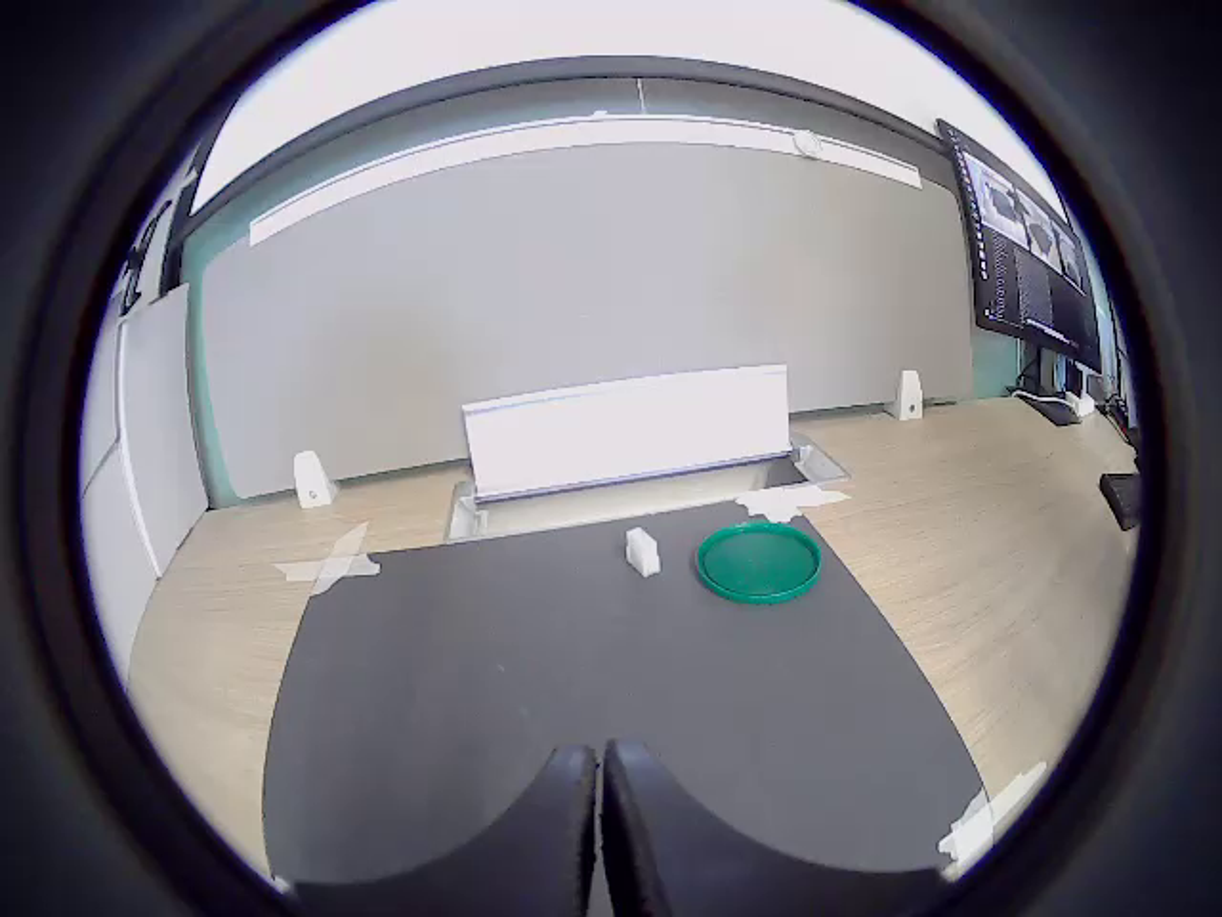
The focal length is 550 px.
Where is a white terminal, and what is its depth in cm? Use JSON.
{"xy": [642, 553], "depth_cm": 35.4}
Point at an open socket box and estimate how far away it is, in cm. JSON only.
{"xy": [631, 430], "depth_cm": 50.8}
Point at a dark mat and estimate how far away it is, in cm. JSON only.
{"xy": [573, 669], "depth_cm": 28.2}
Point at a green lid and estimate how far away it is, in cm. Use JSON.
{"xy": [758, 562], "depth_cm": 35.1}
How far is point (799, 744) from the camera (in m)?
0.212
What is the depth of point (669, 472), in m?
0.521
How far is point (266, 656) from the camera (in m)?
0.278
